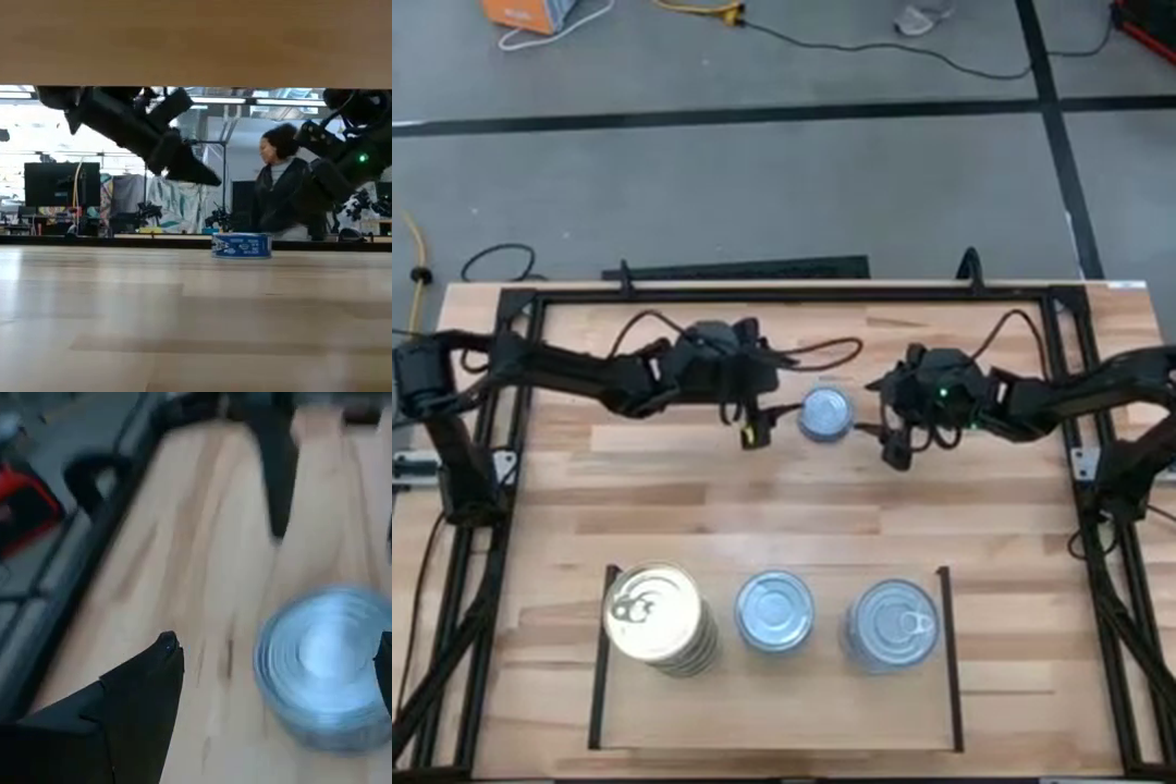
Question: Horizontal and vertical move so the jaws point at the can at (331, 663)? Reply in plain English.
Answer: Shift 3.2 cm right and 3.9 cm down.

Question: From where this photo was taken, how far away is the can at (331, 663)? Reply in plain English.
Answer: Looks like 17.7 cm.

